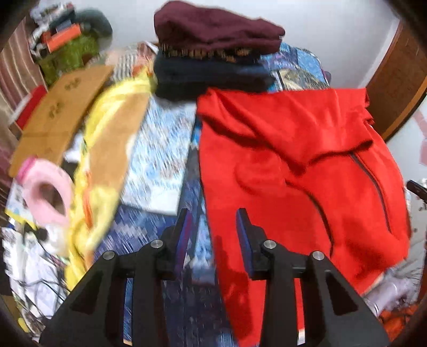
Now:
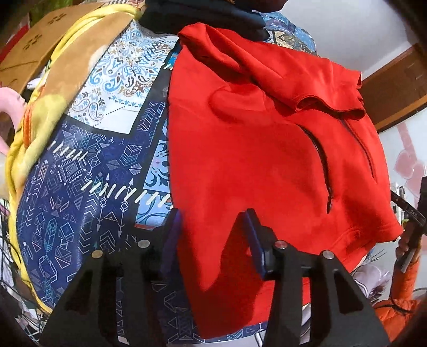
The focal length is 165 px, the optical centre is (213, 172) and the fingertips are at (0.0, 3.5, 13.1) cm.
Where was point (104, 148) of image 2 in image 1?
[159, 227]
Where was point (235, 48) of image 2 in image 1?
[247, 116]
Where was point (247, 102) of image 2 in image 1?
[266, 171]
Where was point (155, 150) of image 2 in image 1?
[199, 226]
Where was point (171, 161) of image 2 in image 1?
[212, 235]
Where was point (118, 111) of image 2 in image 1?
[163, 194]
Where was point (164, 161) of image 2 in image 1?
[207, 235]
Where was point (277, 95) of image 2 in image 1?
[290, 159]
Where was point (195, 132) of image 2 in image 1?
[228, 210]
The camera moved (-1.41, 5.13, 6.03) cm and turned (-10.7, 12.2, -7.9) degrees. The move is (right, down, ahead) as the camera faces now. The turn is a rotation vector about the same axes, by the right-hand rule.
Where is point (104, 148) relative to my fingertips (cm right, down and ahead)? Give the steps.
Match in image 1: (159, 227)
Lens distortion: too large to triangulate
Estimated depth ≈ 14.8 cm
Right of the camera ≈ -11.8 cm
Down from the camera ≈ -2.6 cm
Offset = (right, down, depth) − fingertips = (-11.8, -2.6, 14.8) − (0.0, 3.5, 13.1) = (-11.8, -6.1, 1.7) cm
Would closing now pinch that exact spot? no
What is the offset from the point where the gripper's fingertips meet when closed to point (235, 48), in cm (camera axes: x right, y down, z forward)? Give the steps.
Match in image 1: (247, 116)
Lens distortion: too large to triangulate
Estimated depth ≈ 20.5 cm
Right of the camera ≈ 3.6 cm
Down from the camera ≈ -19.7 cm
Offset = (right, down, depth) − fingertips = (3.6, -19.7, 20.5) − (0.0, 3.5, 13.1) = (3.6, -23.2, 7.4) cm
Would closing now pinch that exact spot? no
